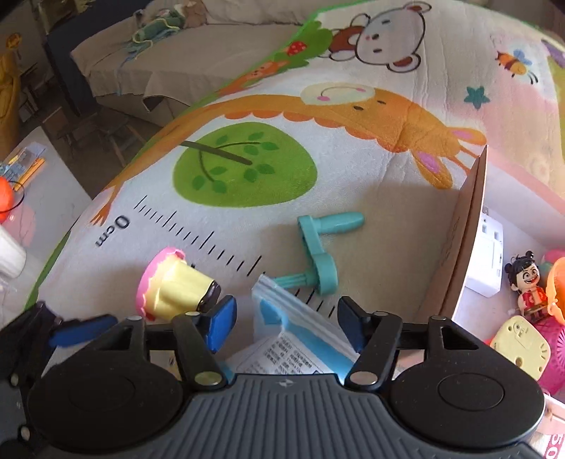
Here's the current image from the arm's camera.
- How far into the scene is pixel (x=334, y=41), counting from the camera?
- about 501 millimetres
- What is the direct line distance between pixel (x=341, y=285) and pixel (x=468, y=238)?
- about 99 millimetres
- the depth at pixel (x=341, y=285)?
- about 193 millimetres
